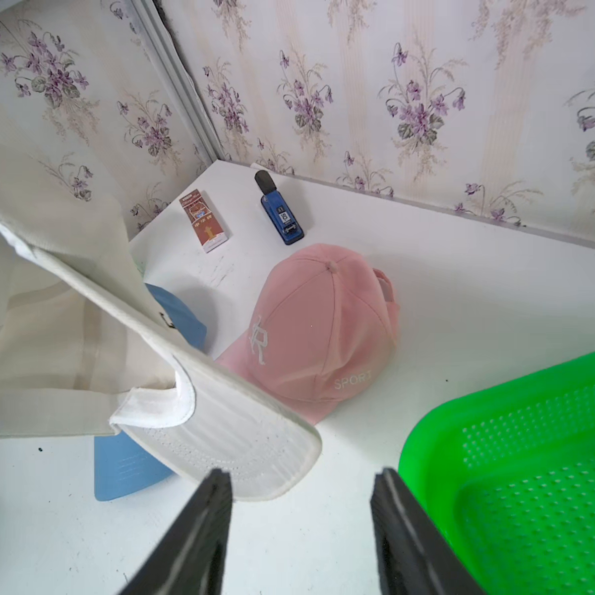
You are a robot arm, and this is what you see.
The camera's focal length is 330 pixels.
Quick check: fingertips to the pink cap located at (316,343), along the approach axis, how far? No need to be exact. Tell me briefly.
Around 23 centimetres forward.

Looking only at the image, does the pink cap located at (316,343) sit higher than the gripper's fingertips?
Yes.

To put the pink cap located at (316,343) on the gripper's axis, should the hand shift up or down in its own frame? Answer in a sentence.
In the tool frame, the vertical direction toward the pink cap located at (316,343) is down.

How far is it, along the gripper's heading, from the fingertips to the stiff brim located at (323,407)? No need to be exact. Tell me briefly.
22 centimetres forward.

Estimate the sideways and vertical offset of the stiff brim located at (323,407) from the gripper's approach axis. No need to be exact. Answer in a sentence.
The gripper should go 3 centimetres right and 19 centimetres down.

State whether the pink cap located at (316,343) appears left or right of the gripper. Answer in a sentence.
I'd say right.

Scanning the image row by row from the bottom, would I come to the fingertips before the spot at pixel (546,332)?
Yes.

